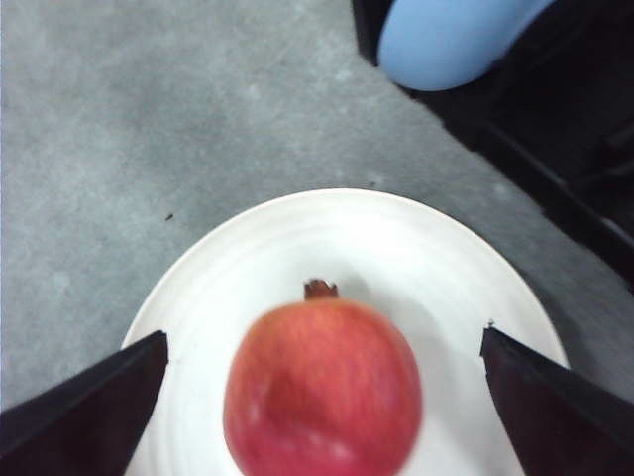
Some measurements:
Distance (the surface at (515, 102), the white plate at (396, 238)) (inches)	3.4
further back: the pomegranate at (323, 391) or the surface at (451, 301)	surface at (451, 301)
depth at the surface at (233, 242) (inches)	9.2
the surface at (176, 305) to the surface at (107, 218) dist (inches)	3.2
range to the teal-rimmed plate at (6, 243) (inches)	Not in this picture
